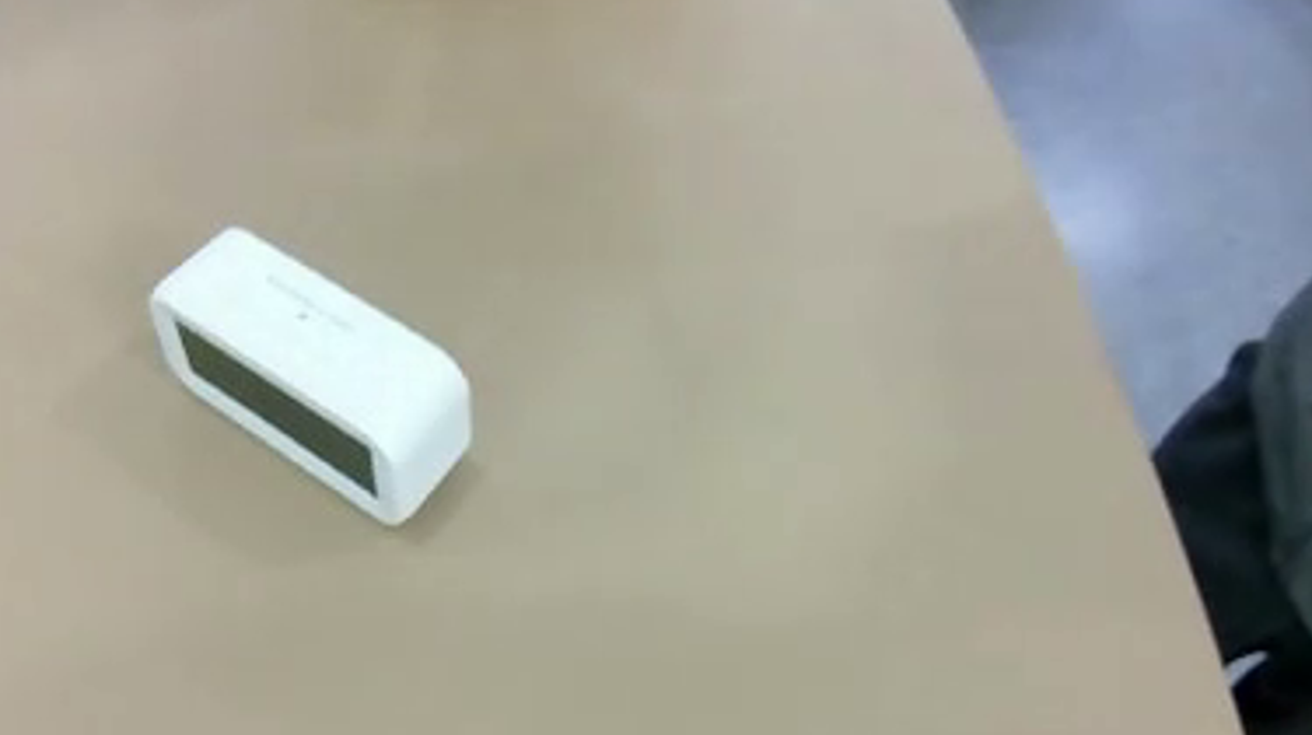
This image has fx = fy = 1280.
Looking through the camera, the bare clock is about 0.482m away.
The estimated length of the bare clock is 0.140m.
